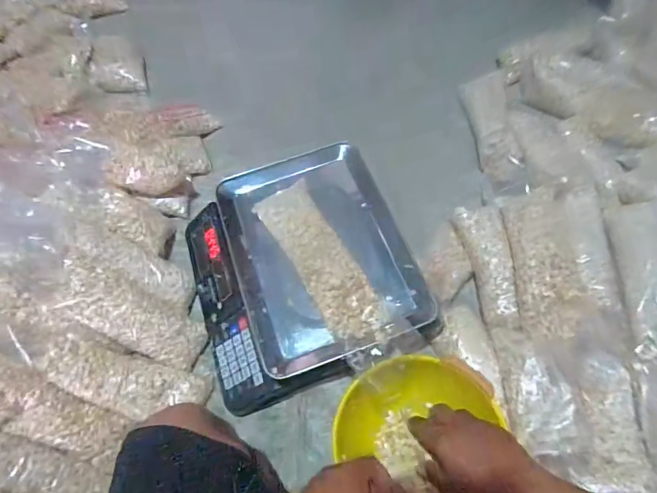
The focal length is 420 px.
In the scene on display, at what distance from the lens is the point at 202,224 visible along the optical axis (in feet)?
2.324

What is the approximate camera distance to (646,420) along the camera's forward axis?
49.7 centimetres

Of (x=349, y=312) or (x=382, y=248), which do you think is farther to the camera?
(x=382, y=248)

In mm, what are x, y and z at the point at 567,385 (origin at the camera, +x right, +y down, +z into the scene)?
(302, 175, 526)

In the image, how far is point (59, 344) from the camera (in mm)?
576

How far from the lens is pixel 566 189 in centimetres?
66.0

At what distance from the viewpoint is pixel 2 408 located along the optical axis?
52.2 cm

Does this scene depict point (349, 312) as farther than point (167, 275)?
No

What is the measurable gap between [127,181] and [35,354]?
0.991 ft

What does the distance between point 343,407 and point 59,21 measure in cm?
106.6

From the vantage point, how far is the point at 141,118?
0.781 meters

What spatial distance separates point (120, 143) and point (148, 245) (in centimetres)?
18.6

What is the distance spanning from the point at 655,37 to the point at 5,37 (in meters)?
1.460

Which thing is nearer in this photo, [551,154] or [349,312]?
[349,312]

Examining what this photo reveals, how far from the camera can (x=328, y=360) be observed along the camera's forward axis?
53.9cm

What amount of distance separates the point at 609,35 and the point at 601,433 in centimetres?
82.5

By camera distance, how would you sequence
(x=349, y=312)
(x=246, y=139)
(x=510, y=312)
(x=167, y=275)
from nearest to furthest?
(x=349, y=312), (x=510, y=312), (x=167, y=275), (x=246, y=139)

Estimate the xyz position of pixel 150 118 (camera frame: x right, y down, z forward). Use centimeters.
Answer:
(-33.3, -24.0, 77.8)

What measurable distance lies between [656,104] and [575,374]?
26.30 inches

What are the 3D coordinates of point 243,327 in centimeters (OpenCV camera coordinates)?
(-12.4, 11.8, 61.0)

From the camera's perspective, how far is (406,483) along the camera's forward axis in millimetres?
557

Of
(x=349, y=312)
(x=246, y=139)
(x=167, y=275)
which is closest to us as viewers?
(x=349, y=312)

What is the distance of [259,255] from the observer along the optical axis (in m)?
0.633
